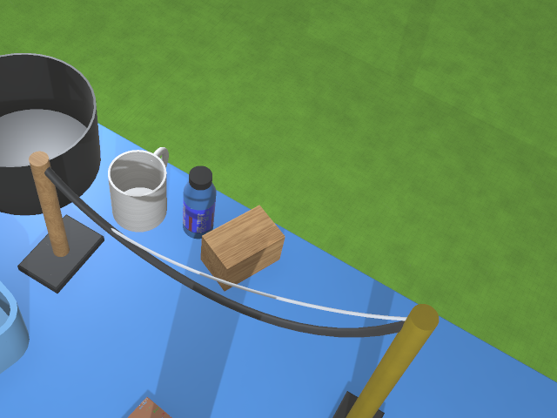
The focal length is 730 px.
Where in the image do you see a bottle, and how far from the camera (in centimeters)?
(198,203), 95.1 centimeters

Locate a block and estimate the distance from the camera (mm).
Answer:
[242,246], 952 mm

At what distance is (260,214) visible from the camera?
38.71 inches

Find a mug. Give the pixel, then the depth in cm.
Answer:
[138,179], 103.8 cm

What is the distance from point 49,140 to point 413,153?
1189 millimetres

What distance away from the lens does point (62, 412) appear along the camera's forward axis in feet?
2.84

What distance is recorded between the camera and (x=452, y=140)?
2.07 meters

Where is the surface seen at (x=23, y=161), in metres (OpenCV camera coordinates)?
(-0.369, -0.068, 1.054)

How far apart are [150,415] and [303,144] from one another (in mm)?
1230

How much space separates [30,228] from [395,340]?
56.1 centimetres

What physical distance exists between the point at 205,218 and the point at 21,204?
0.25 meters

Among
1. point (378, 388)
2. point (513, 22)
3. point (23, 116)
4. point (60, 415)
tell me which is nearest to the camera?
point (378, 388)

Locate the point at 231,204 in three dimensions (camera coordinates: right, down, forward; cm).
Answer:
(-6.8, -0.7, 106.1)

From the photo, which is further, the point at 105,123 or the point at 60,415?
the point at 105,123

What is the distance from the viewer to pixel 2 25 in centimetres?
211.1

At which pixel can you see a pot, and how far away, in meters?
[17,125], 1.089 meters

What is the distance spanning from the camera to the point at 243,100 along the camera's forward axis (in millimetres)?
2062

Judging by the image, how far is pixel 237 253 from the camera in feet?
3.10

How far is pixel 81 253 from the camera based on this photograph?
970mm

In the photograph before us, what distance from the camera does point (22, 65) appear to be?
1.04 metres

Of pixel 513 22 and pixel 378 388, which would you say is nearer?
pixel 378 388
